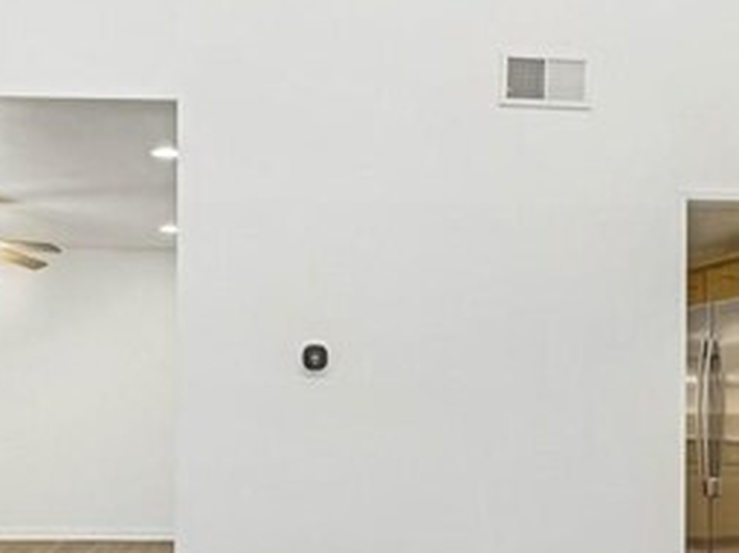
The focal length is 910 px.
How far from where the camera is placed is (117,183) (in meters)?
5.60

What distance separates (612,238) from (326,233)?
53.3 inches

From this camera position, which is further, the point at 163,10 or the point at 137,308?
the point at 137,308

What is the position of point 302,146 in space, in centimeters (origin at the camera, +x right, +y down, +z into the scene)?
(-33, -59, 430)

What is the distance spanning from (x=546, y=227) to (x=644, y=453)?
1153mm

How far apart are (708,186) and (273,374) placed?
2246 millimetres

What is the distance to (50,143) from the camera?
4722 millimetres

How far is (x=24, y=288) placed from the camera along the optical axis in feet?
25.8

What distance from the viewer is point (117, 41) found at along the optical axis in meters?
4.19

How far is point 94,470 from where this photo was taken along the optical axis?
25.3 ft

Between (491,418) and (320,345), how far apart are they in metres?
0.87

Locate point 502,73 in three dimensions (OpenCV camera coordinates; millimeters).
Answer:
(592, -922, 4497)

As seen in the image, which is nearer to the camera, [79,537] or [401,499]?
[401,499]

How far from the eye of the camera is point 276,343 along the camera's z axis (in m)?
4.17

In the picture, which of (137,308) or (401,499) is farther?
(137,308)

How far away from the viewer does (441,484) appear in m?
4.22

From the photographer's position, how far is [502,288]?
4383 millimetres

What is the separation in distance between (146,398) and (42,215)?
6.96 ft

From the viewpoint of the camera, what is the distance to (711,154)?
465cm

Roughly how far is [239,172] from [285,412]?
1127mm

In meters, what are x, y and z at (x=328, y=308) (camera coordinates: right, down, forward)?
(-0.20, 0.16, 4.24)
